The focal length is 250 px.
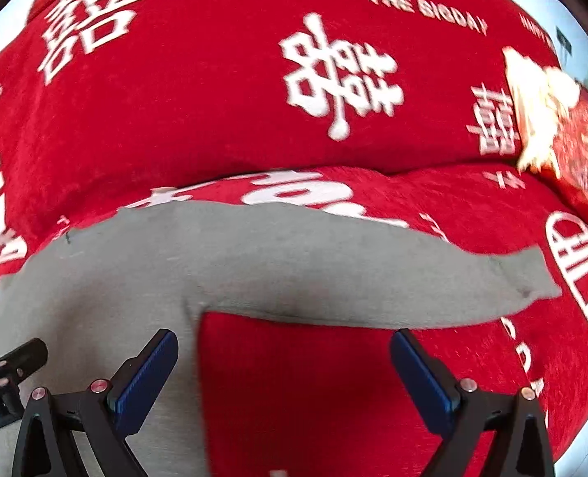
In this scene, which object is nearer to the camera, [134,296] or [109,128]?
[134,296]

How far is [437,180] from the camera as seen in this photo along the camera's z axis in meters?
0.38

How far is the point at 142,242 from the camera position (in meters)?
0.26

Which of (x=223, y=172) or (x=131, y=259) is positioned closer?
(x=131, y=259)

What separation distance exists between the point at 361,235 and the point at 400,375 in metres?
0.17

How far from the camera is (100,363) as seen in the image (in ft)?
0.46

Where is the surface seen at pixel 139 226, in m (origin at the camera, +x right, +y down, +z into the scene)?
(-0.198, -0.019, 0.282)

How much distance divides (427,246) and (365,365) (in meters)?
0.15

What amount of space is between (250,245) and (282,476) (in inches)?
7.52

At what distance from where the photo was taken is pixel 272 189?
342 mm

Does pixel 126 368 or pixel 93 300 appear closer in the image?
pixel 126 368

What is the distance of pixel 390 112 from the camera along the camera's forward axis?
13.38 inches

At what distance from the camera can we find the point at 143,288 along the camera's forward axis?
0.20 metres

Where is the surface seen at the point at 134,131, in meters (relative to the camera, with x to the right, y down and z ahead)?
(-0.225, -0.160, 0.287)

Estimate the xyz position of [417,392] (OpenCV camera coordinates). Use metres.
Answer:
(0.047, 0.056, 0.073)

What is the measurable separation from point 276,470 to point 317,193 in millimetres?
301

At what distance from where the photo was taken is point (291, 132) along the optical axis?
337 mm

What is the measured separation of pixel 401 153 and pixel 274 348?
0.37m

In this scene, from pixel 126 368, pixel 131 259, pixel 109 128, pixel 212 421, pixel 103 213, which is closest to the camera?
pixel 126 368

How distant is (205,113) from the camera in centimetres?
29.9

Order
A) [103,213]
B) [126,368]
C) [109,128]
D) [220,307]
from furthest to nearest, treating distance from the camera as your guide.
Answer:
[103,213] → [109,128] → [220,307] → [126,368]

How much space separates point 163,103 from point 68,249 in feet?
0.85

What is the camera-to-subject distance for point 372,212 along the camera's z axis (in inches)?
11.36
